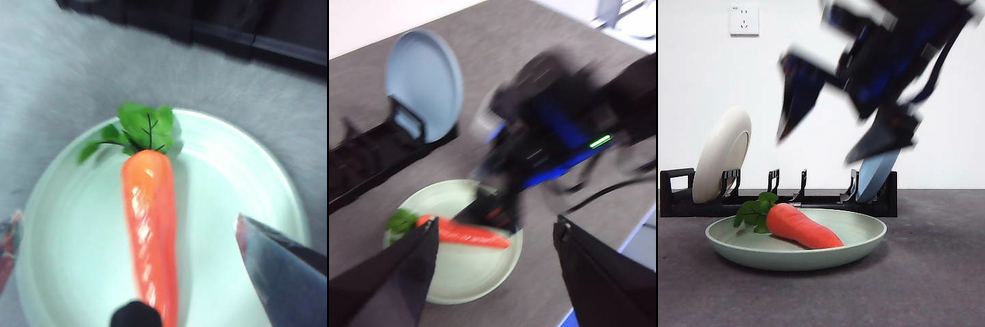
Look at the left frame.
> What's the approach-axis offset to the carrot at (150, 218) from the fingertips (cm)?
6.6 centimeters
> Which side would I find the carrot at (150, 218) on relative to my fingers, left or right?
right
